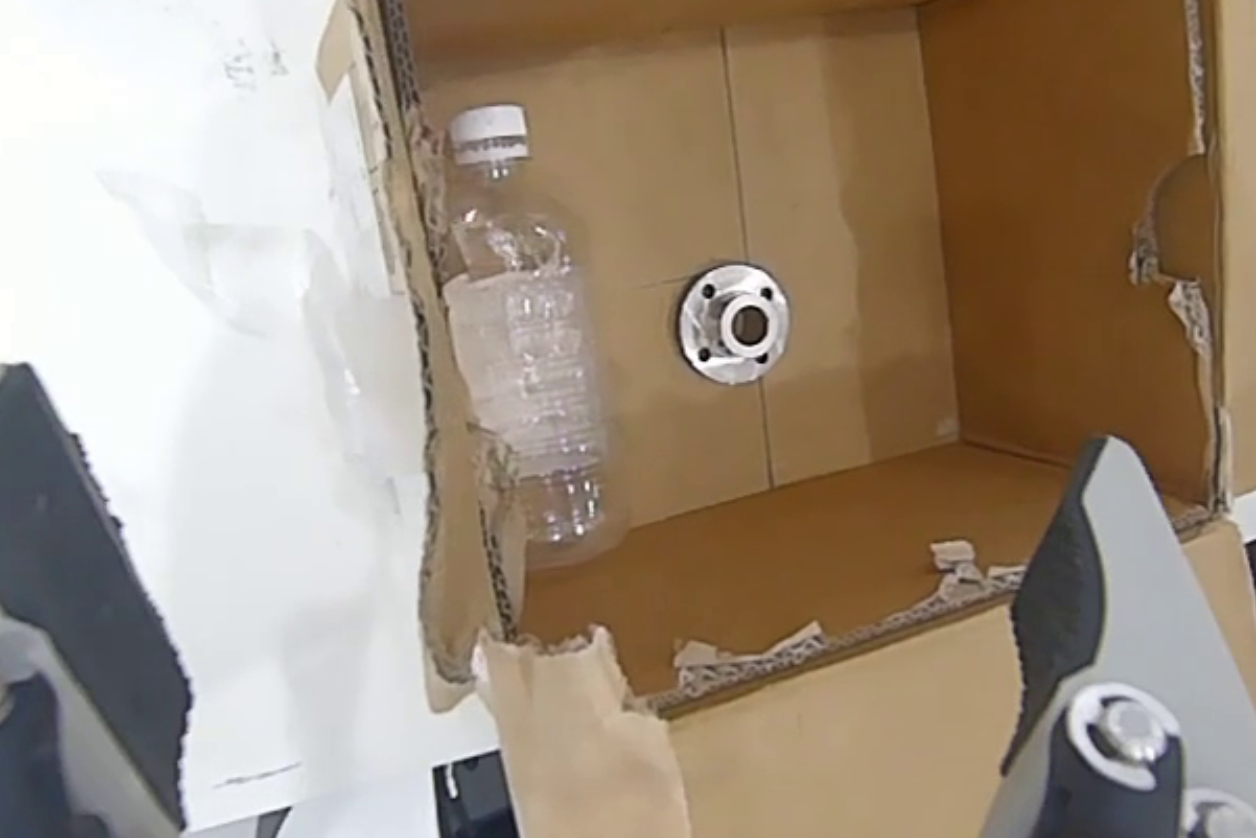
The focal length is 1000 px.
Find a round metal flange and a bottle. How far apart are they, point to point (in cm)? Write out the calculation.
Round metal flange: at (738, 308), depth: about 46.6 cm
Bottle: at (515, 299), depth: about 39.4 cm
Offset across the image: about 10.0 cm
Depth offset = 46.6 - 39.4 = 7.2 cm
Total distance = sqrt(offset across the image^2 + depth offset^2) = sqrt(10.0^2 + 7.2^2) = 12.3 cm
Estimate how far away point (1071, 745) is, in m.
0.08
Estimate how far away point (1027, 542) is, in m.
0.39
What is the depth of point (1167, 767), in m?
0.08
